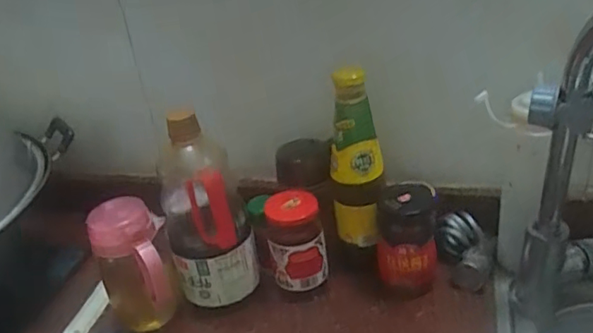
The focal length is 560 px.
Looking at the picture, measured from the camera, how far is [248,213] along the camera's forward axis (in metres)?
0.706

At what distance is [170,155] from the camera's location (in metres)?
0.634

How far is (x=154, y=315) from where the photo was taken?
2.223ft

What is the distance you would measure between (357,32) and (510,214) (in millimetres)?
305

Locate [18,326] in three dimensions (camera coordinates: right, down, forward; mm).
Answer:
(-386, 221, 774)

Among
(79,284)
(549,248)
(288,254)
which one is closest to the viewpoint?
(549,248)

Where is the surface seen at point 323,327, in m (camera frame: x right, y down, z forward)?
(0.032, 0.192, 0.665)

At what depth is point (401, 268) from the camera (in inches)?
26.55

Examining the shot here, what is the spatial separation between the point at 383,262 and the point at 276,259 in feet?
0.437

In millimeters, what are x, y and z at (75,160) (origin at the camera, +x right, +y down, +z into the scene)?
(-367, -10, 929)

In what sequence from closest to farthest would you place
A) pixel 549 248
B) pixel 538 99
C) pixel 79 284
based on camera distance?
pixel 538 99, pixel 549 248, pixel 79 284

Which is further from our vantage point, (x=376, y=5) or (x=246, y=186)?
(x=246, y=186)

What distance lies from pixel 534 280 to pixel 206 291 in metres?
0.384

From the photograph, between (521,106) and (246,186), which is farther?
(246,186)

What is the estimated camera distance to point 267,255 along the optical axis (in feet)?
2.388

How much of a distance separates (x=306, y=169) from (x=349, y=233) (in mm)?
126

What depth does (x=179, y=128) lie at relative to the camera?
627 mm

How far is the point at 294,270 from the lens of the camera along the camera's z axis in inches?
27.34

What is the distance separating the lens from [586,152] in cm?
70.2

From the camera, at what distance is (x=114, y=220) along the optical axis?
628 millimetres

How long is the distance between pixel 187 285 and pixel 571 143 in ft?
1.519

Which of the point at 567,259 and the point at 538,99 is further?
the point at 567,259

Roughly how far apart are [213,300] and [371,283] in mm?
202
